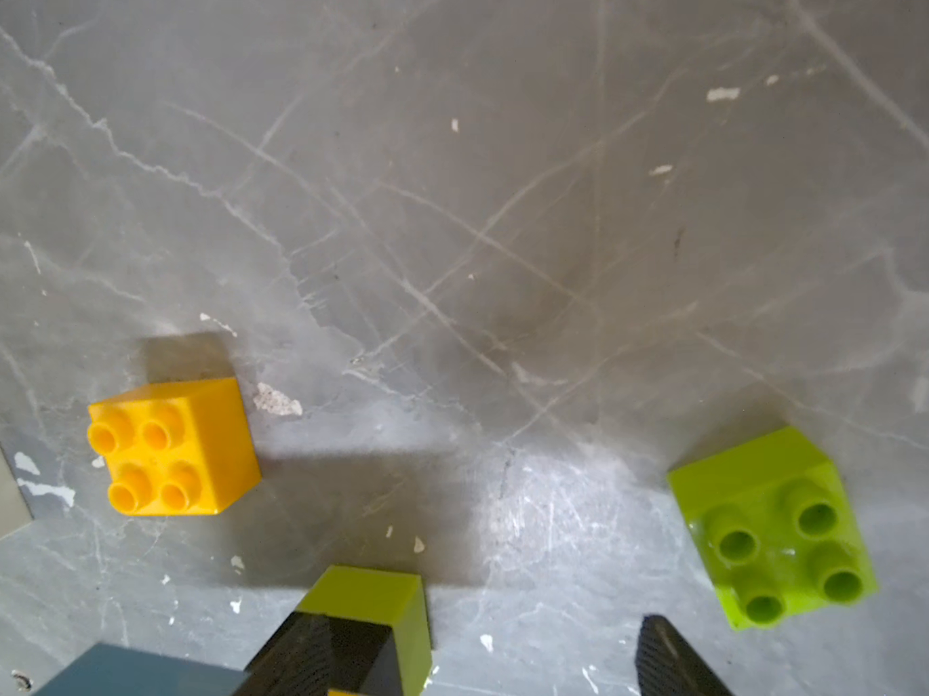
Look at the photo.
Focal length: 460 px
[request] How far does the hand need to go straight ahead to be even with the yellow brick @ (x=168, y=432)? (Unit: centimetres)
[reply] 4 centimetres
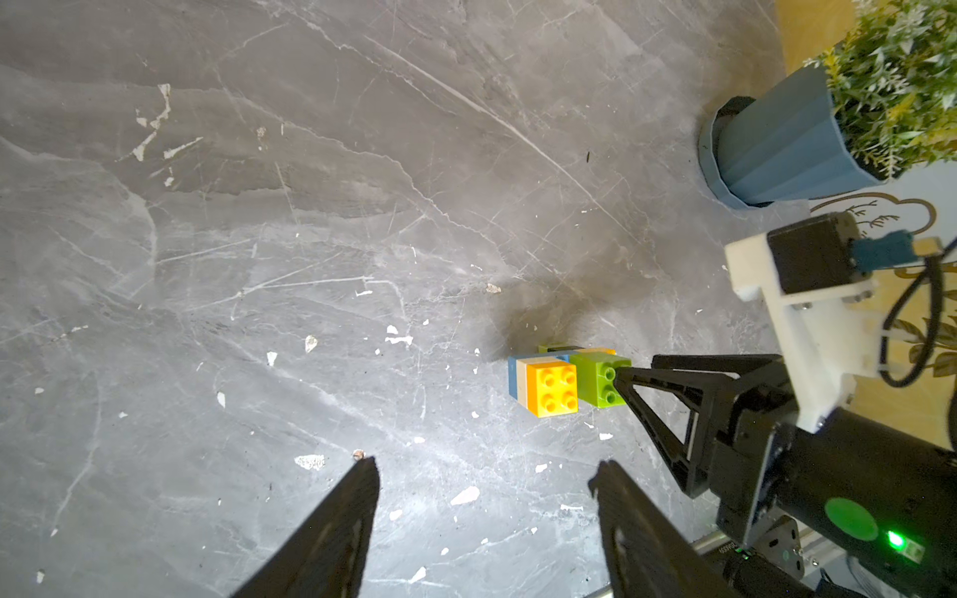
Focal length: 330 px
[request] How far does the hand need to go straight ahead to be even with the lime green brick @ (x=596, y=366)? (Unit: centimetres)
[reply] 14 centimetres
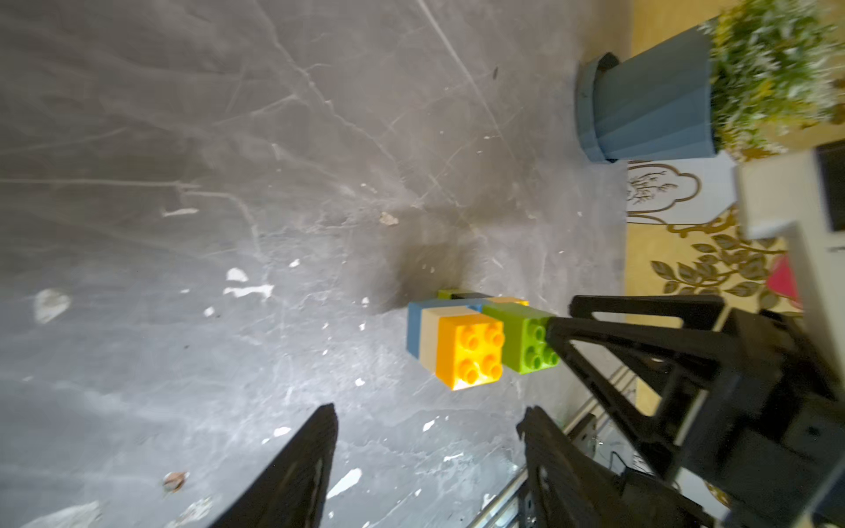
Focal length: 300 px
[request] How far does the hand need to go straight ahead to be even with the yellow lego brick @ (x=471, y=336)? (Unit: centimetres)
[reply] 6 centimetres
